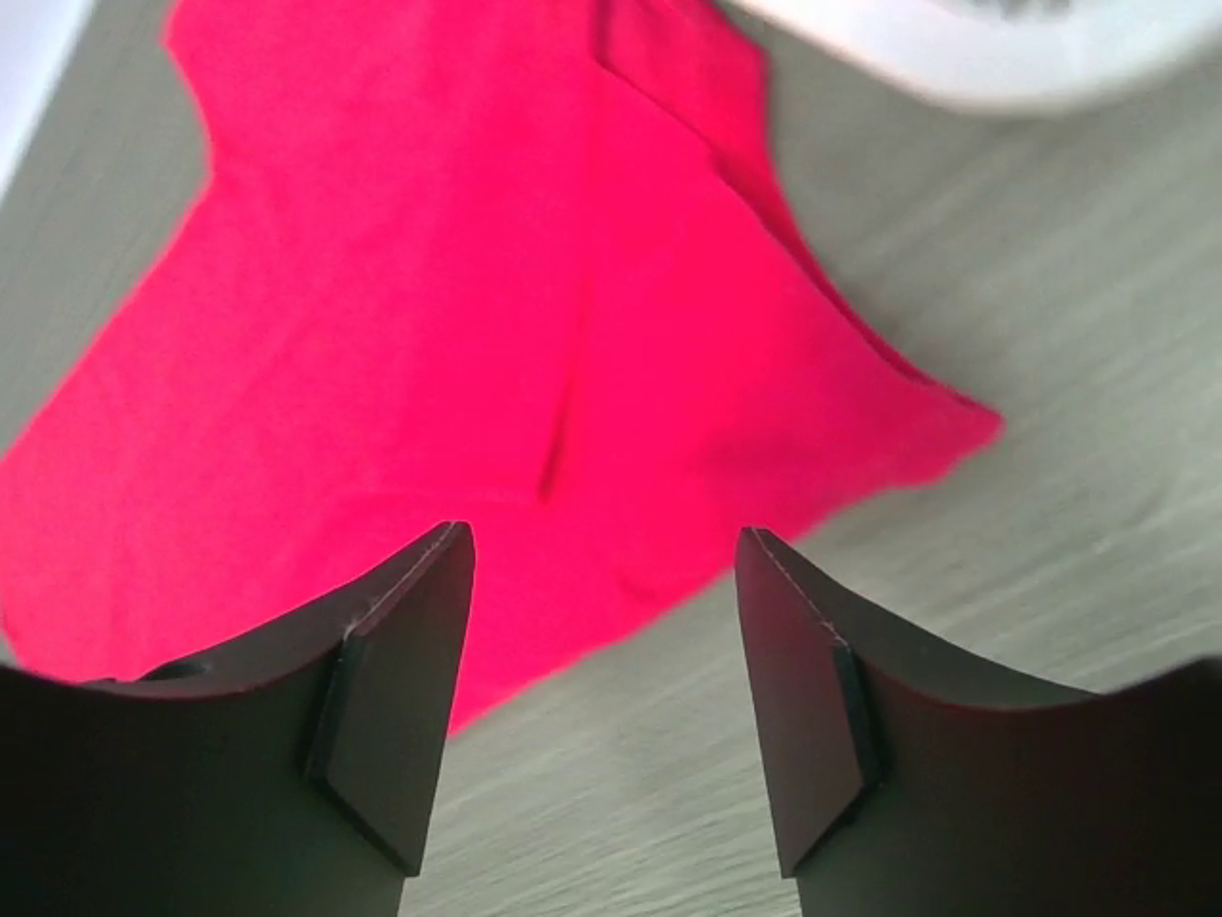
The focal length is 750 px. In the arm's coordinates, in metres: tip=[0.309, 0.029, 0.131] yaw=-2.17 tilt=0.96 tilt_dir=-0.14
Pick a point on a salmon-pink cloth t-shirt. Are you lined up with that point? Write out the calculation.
Salmon-pink cloth t-shirt: pixel (489, 277)
Going straight down, the gripper lands at: (788, 499)
Error right in the picture ~ -0.122 m
Error up in the picture ~ 0.083 m
Picture right, in the arm's axes = (cos(yaw), sin(yaw)) = (cos(-2.17), sin(-2.17)) = (-0.564, -0.826)
Picture up, in the arm's axes = (-sin(yaw), cos(yaw)) = (0.826, -0.564)
Move = error right * picture right + error up * picture up = -0.122 * (-0.564, -0.826) + 0.083 * (0.826, -0.564) = (0.137, 0.054) m
Target = tip + move = (0.309, 0.029) + (0.137, 0.054) = (0.446, 0.083) m
Distance to move = sqrt(0.137**2 + 0.054**2) = 0.147 m
Lined up (within 0.02 m)? 0.147 >= 0.02, so no
